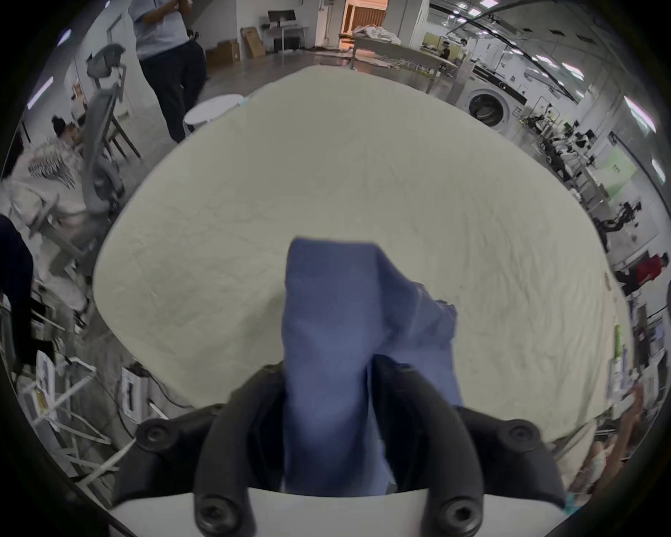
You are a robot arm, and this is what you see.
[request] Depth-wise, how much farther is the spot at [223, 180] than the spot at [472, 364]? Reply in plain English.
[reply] About 6.1 cm further away.
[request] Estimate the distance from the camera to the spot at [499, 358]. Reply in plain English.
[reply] It's about 19.4 cm away.
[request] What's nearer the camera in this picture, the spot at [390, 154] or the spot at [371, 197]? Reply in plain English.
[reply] The spot at [371, 197] is closest.
